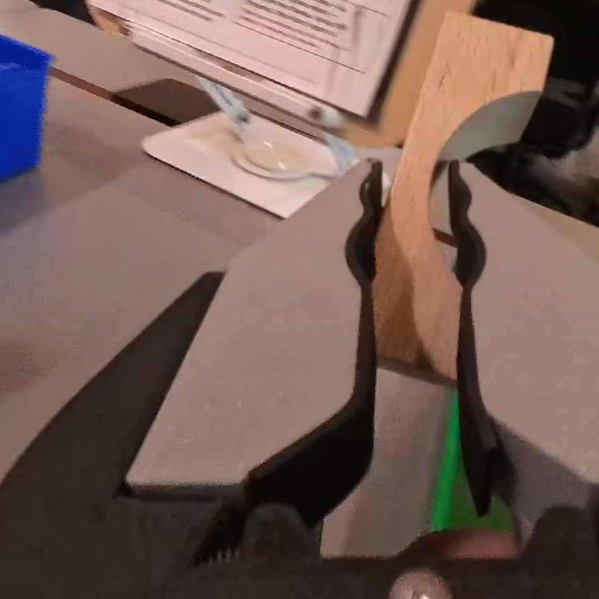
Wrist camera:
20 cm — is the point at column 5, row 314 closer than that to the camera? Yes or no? no
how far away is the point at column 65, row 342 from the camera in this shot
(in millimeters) 395 mm
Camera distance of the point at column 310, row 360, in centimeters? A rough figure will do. 8 cm
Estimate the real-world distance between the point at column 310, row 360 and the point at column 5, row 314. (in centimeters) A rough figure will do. 37 cm
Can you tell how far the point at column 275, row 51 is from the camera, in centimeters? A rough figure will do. 44 cm
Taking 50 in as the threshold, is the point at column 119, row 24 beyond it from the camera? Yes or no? no
